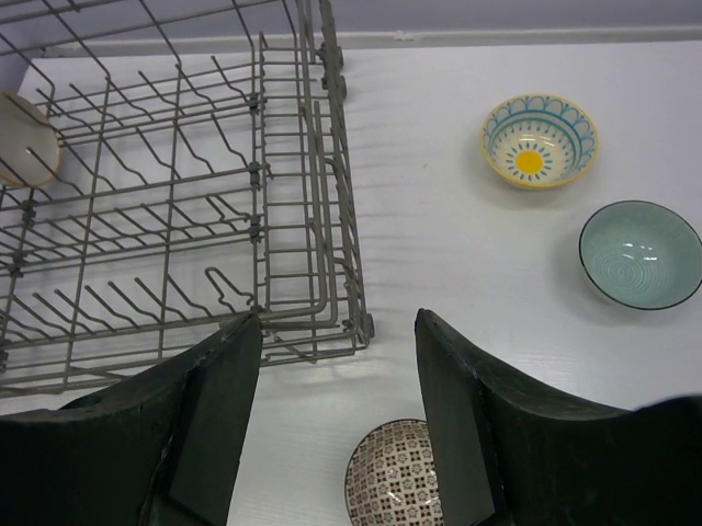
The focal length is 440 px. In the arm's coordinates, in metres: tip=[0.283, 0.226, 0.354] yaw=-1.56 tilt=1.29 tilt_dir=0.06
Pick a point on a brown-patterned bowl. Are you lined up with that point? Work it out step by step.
Brown-patterned bowl: pixel (391, 488)
Going straight down, the gripper lands at: (398, 409)
Error right in the picture ≈ -0.010 m
Error up in the picture ≈ -0.073 m
Picture right, in the arm's axes = (cos(yaw), sin(yaw)) = (cos(-1.56), sin(-1.56)) = (0.011, -1.000)
Picture up, in the arm's axes = (-sin(yaw), cos(yaw)) = (1.000, 0.011)
Move = error right × picture right + error up × picture up = -0.010 × (0.011, -1.000) + (-0.073) × (1.000, 0.011) = (-0.073, 0.009) m
Target = tip + move = (0.283, 0.226) + (-0.073, 0.009) = (0.210, 0.235) m
Length of the move = √((-0.073)² + 0.009²) = 0.074 m
Lined up (within 0.02 m)? 0.074 ≥ 0.02, so no
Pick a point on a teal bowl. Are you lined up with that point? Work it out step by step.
Teal bowl: pixel (640, 249)
Going straight down, the gripper lands at: (398, 409)
Error right in the picture ≈ 0.259 m
Error up in the picture ≈ 0.149 m
Picture right, in the arm's axes = (cos(yaw), sin(yaw)) = (cos(-1.56), sin(-1.56)) = (0.011, -1.000)
Picture up, in the arm's axes = (-sin(yaw), cos(yaw)) = (1.000, 0.011)
Move = error right × picture right + error up × picture up = 0.259 × (0.011, -1.000) + 0.149 × (1.000, 0.011) = (0.152, -0.257) m
Target = tip + move = (0.283, 0.226) + (0.152, -0.257) = (0.435, -0.031) m
Length of the move = √(0.152² + (-0.257)²) = 0.299 m
Lined up (within 0.02 m)? 0.299 ≥ 0.02, so no
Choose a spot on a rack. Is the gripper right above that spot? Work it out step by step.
Rack: pixel (195, 207)
Going straight down, the gripper lands at: (398, 409)
Error right in the picture ≈ -0.233 m
Error up in the picture ≈ 0.236 m
Picture right, in the arm's axes = (cos(yaw), sin(yaw)) = (cos(-1.56), sin(-1.56)) = (0.011, -1.000)
Picture up, in the arm's axes = (-sin(yaw), cos(yaw)) = (1.000, 0.011)
Move = error right × picture right + error up × picture up = -0.233 × (0.011, -1.000) + 0.236 × (1.000, 0.011) = (0.233, 0.236) m
Target = tip + move = (0.283, 0.226) + (0.233, 0.236) = (0.516, 0.462) m
Length of the move = √(0.233² + 0.236²) = 0.332 m
Lined up (within 0.02 m)? 0.332 ≥ 0.02, so no
